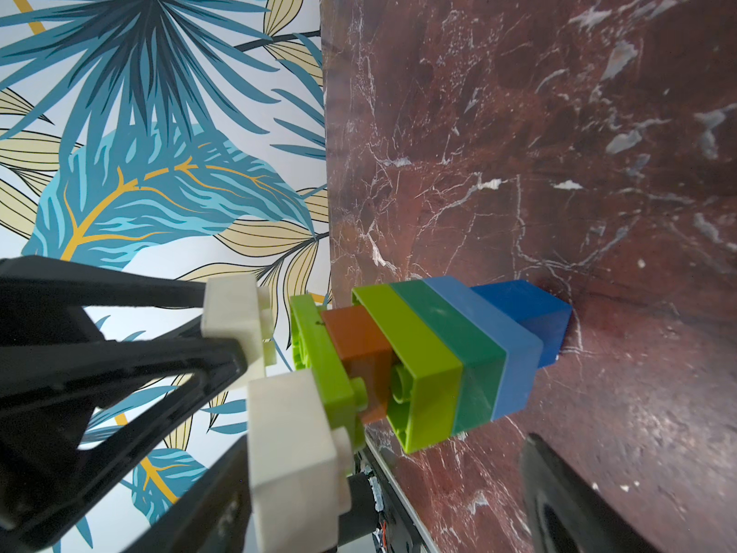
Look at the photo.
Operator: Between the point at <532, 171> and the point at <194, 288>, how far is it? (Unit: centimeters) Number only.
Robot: 17.7
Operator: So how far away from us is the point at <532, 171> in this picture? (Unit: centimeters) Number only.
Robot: 16.5
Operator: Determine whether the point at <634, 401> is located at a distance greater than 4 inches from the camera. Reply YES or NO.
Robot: YES
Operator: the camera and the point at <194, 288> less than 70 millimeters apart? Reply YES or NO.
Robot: NO
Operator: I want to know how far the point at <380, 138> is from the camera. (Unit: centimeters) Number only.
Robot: 34.5
